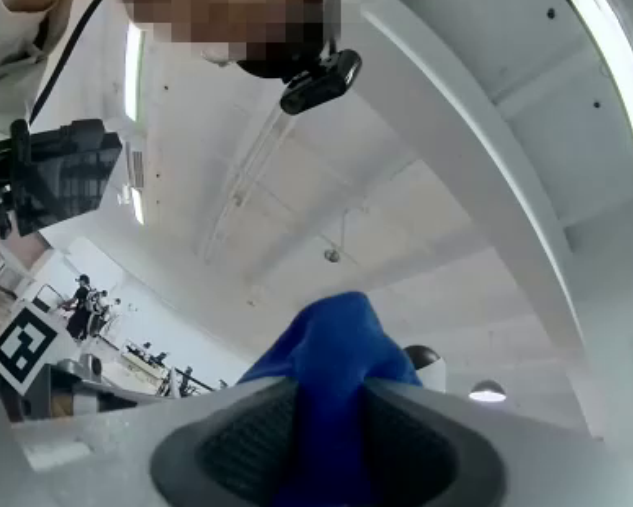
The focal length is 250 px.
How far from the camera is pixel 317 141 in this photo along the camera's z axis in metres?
2.54

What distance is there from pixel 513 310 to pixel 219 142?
4652mm

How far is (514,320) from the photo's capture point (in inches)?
116.80

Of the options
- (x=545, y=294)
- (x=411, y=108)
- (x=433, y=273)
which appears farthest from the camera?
(x=433, y=273)

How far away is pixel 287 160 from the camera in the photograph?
9.414ft

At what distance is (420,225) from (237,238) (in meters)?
3.20

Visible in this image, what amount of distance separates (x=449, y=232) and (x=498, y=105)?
148.8 cm

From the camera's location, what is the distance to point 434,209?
258.0 cm

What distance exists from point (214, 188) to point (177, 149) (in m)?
0.82

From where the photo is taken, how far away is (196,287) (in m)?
5.37

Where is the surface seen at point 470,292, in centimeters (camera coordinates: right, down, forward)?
(217.9, 55.5, 309.9)

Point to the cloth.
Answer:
(328, 413)

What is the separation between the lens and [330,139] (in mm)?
2482

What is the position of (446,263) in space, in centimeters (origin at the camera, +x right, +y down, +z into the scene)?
(170.8, 12.7, 299.9)

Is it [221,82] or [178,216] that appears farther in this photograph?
[178,216]

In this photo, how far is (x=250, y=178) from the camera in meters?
3.23

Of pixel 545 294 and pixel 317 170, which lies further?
pixel 317 170

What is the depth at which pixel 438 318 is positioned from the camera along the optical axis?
376.7cm
